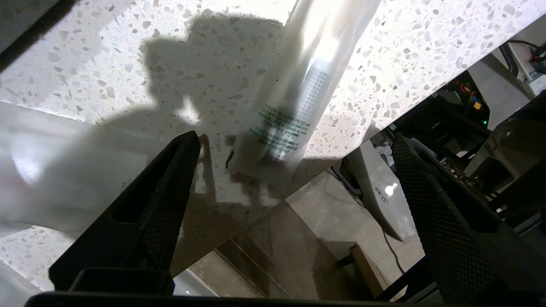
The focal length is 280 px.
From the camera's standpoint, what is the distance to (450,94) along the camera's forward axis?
796mm

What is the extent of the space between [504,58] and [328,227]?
2.783 ft

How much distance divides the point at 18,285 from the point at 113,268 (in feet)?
0.503

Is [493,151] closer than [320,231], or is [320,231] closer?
[493,151]

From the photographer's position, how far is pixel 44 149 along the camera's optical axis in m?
0.126

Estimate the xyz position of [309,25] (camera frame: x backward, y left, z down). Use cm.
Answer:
(-11.5, -1.5, -5.4)

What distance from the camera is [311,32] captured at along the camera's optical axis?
0.115 m

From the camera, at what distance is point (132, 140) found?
0.444 ft

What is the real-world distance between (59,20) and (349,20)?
124mm

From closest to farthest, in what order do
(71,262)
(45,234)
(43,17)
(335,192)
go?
(71,262) → (43,17) → (45,234) → (335,192)

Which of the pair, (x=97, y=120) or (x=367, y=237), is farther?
(x=367, y=237)

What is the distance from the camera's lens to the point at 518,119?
312 millimetres

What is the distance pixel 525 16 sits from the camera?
132mm

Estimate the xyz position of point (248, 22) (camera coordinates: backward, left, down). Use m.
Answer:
(-0.123, 0.011, -0.060)

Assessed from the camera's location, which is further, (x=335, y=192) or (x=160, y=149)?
(x=335, y=192)

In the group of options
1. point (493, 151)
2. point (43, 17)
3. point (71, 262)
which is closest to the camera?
point (71, 262)

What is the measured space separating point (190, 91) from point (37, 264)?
135 millimetres

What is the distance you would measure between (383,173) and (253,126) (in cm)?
82.1

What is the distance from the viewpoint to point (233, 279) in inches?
19.53

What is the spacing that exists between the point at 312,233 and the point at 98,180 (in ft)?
3.798

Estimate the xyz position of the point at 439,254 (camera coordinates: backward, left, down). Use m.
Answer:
(-0.087, -0.053, 0.031)

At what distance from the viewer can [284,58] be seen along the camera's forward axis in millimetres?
118

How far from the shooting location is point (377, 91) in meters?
0.139
